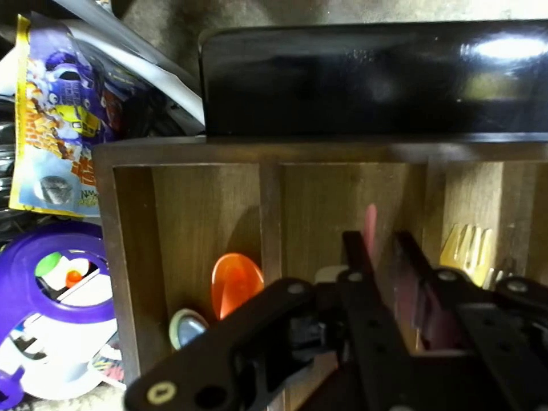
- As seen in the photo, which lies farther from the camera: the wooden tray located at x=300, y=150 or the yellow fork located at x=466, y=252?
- The yellow fork.
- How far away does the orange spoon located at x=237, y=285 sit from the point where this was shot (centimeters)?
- 22 centimeters.
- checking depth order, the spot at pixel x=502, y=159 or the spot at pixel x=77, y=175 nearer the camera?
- The spot at pixel x=502, y=159.
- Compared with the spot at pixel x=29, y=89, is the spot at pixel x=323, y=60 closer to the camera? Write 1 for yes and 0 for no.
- 1
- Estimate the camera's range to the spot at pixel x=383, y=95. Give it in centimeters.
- 21 centimeters.
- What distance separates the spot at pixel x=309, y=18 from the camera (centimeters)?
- 83 centimeters.
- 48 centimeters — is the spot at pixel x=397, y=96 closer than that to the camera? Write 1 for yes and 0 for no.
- 1
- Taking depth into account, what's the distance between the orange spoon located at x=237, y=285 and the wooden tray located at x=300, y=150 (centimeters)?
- 8 centimeters.
